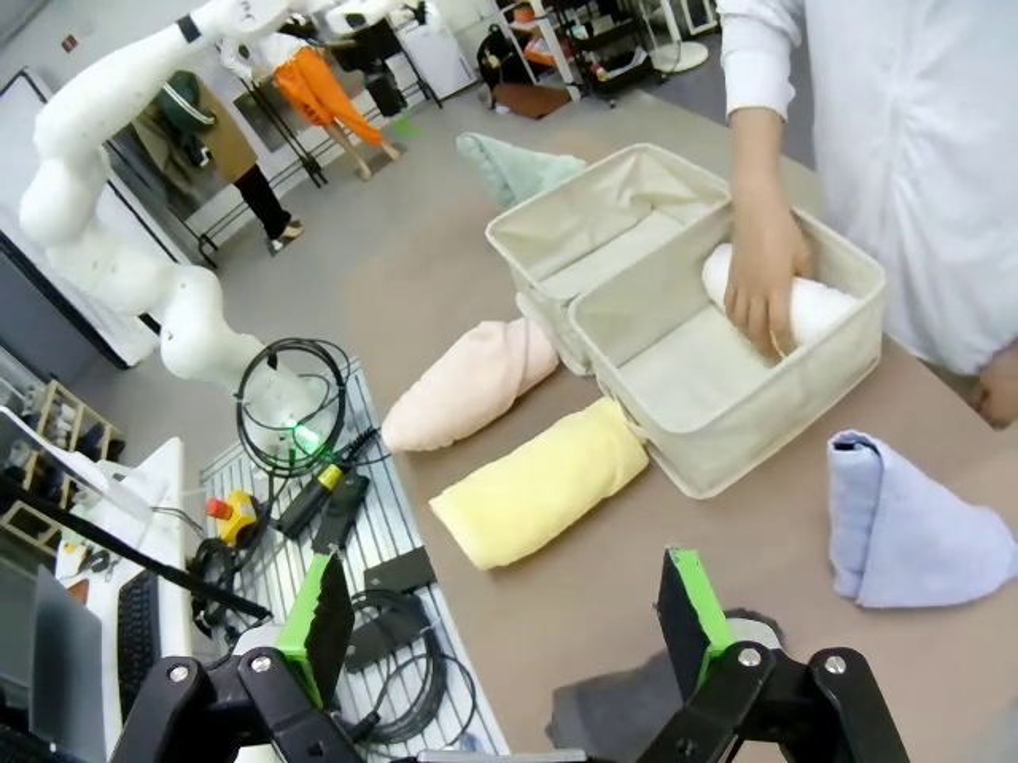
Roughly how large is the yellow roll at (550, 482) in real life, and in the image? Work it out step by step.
Actual size ≈ 21.0 cm
Opposite edges: (456, 541), (632, 432)
Size in the image = √((632 - 456)² + (541 - 432)²) = 207 px
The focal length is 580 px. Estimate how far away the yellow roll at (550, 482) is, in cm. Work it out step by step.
Distance = focal length × actual size / size in the image = 580 × 21.0 / 207 = 58.8 cm
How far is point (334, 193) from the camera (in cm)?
378.0
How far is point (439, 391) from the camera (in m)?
0.704
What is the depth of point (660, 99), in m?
2.766
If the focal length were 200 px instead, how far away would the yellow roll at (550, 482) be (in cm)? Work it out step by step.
Distance = focal length × actual size / size in the image = 200 × 21.0 / 207 = 20.3 cm
